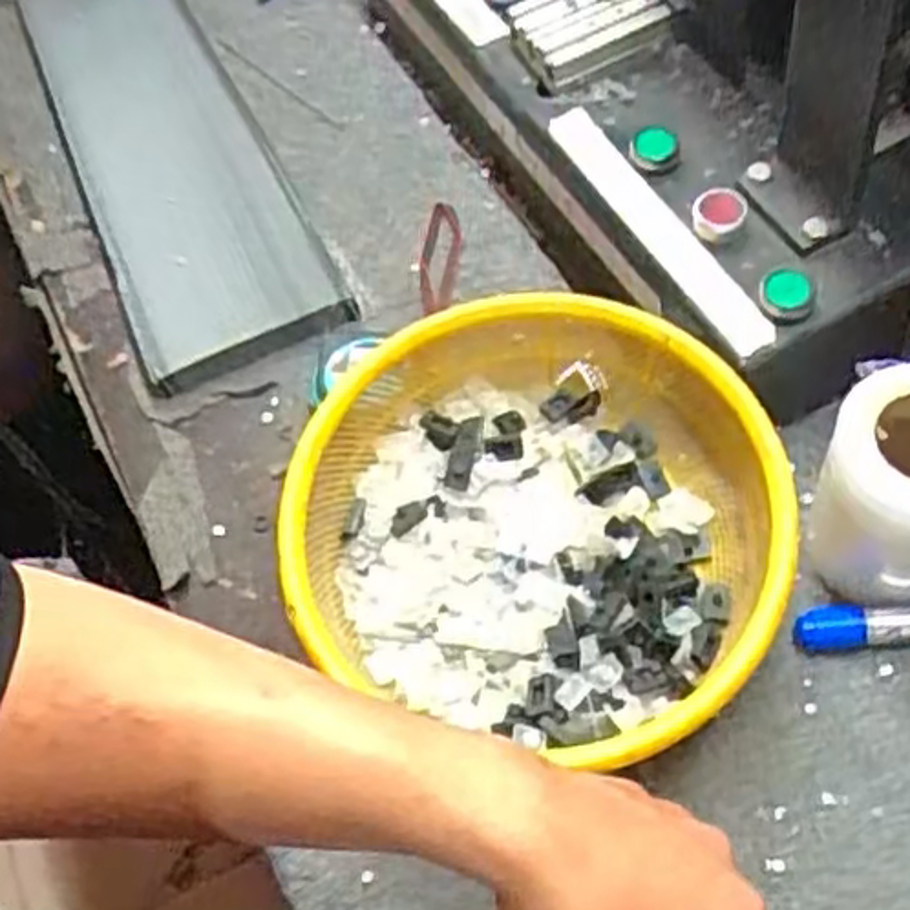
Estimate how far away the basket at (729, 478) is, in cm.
55.2
